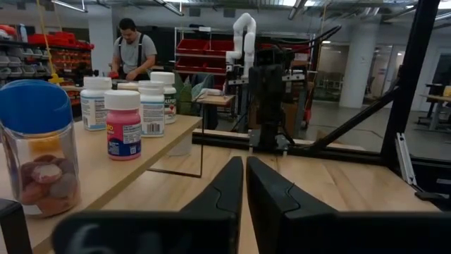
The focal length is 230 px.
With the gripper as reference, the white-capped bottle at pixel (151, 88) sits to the left.
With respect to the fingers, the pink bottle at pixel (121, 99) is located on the left.
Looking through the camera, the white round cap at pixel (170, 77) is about 41.9 cm away.
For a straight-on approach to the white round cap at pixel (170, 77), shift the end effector 11.6 cm left and 0.1 cm up.
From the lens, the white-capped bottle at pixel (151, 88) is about 33.8 cm away.
